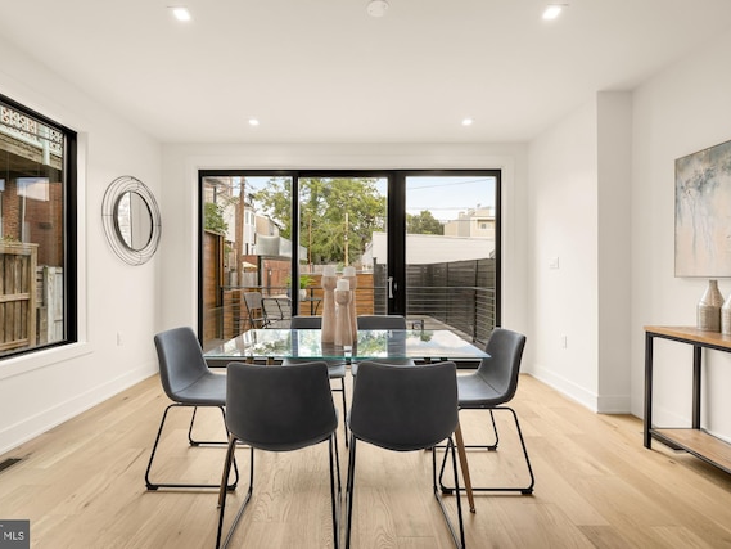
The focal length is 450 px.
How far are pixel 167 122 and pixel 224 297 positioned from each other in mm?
1954

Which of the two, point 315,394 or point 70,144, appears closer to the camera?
point 315,394

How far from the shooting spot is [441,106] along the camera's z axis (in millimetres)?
3813

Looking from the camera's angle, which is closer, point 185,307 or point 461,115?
point 461,115

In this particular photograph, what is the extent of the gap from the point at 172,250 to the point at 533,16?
404cm

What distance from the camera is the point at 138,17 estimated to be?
245 cm

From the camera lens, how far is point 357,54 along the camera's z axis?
2.91 metres

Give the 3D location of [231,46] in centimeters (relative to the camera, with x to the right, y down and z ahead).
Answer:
(-84, -143, 279)

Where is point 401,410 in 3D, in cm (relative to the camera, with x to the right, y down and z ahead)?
(14, 52, 171)

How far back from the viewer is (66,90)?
3299 millimetres

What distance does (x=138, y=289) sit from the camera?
437cm

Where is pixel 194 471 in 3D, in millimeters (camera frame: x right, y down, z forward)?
(-949, 1090, 2450)

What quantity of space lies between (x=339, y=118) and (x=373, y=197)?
3.73 feet

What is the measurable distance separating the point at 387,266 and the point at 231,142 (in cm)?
219

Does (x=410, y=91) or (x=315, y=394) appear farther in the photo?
(x=410, y=91)

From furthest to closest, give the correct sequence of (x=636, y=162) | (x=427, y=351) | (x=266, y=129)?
(x=266, y=129)
(x=636, y=162)
(x=427, y=351)

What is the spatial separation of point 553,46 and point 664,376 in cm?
237

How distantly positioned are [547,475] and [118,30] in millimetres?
3511

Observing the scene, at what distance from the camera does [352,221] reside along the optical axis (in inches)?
198

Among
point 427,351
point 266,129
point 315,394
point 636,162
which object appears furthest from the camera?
point 266,129

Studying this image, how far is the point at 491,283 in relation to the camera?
16.7 ft

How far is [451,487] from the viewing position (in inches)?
89.7

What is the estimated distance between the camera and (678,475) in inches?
97.5
